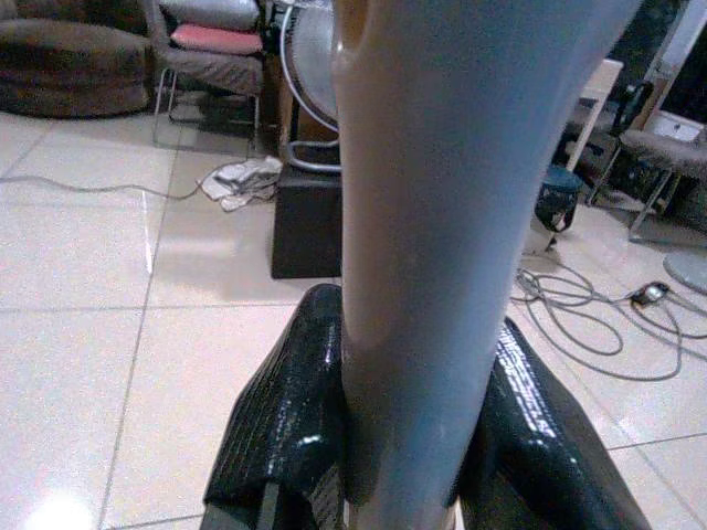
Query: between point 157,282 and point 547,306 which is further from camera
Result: point 547,306
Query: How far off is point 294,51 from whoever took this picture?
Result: 1.038 m
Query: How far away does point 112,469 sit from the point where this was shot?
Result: 0.725 m
